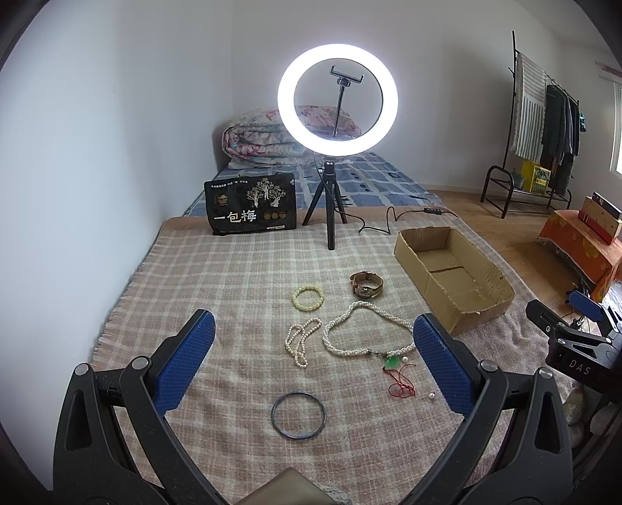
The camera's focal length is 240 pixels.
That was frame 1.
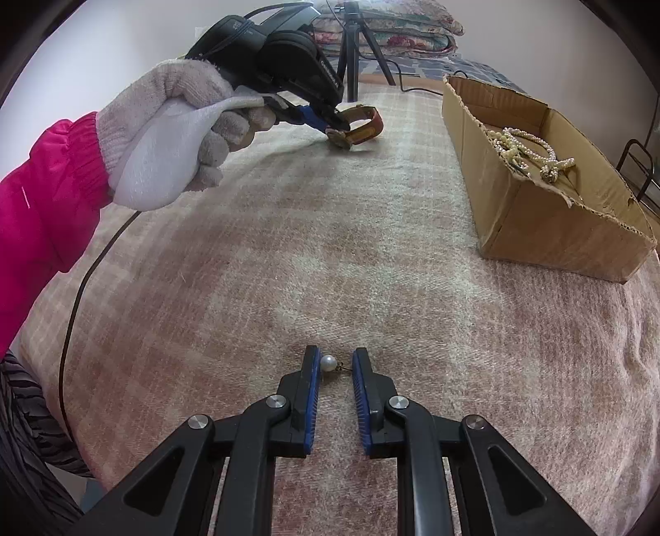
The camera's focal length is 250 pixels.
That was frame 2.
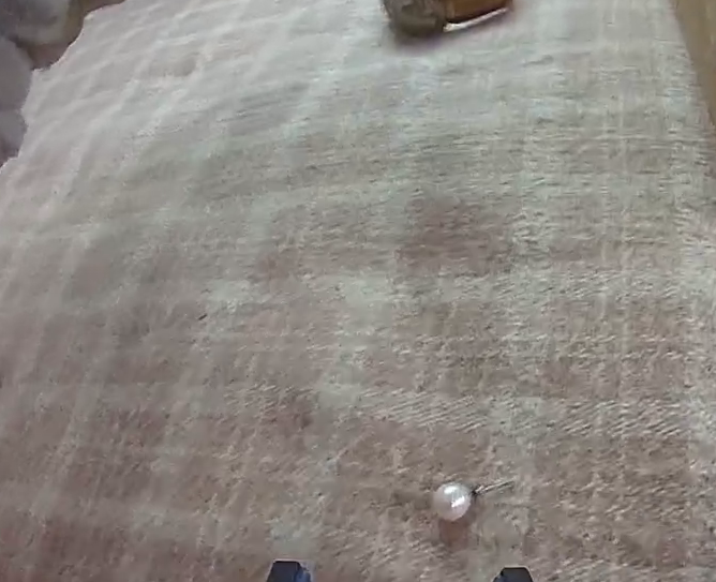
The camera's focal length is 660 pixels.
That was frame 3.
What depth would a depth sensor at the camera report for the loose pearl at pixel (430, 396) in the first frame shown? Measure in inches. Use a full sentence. The loose pearl at pixel (430, 396) in the first frame shown sits 10.1 inches from the camera.
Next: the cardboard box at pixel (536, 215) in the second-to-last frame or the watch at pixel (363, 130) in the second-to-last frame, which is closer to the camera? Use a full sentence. Of the watch at pixel (363, 130) in the second-to-last frame and the cardboard box at pixel (536, 215) in the second-to-last frame, the one nearer the lens is the cardboard box.
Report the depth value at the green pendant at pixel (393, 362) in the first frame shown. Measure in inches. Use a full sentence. The distance from the camera to the green pendant at pixel (393, 362) in the first frame shown is 12.3 inches.
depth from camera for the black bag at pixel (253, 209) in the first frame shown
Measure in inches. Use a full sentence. The black bag at pixel (253, 209) in the first frame shown lies at roughly 23.5 inches from the camera.
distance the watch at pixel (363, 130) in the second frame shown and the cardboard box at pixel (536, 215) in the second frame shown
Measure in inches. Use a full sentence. The distance from the watch at pixel (363, 130) in the second frame shown to the cardboard box at pixel (536, 215) in the second frame shown is 7.1 inches.
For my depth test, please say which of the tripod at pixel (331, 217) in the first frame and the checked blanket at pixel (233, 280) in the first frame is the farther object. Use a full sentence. From the camera's viewpoint, the farther of the tripod at pixel (331, 217) in the first frame and the checked blanket at pixel (233, 280) in the first frame is the tripod.
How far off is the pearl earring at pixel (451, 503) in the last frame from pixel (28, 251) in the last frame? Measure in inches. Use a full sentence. The vector from pixel (28, 251) in the last frame to the pearl earring at pixel (451, 503) in the last frame has a length of 9.3 inches.
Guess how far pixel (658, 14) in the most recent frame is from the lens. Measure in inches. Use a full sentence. The camera's distance to pixel (658, 14) in the most recent frame comes out to 9.4 inches.
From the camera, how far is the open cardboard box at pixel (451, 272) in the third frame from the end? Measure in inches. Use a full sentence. Relative to the camera, the open cardboard box at pixel (451, 272) in the third frame from the end sits at a depth of 18.7 inches.
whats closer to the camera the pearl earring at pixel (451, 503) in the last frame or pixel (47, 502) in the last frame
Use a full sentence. Between pixel (47, 502) in the last frame and the pearl earring at pixel (451, 503) in the last frame, the nearer to the camera turns out to be the pearl earring at pixel (451, 503) in the last frame.
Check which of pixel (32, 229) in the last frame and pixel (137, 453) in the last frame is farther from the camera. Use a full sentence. Between pixel (32, 229) in the last frame and pixel (137, 453) in the last frame, the greater distance from the camera belongs to pixel (32, 229) in the last frame.
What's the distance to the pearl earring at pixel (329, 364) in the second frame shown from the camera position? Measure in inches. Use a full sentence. The depth of the pearl earring at pixel (329, 364) in the second frame shown is 4.6 inches.
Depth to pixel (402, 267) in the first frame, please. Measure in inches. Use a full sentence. The distance between the lens and pixel (402, 267) in the first frame is 19.8 inches.
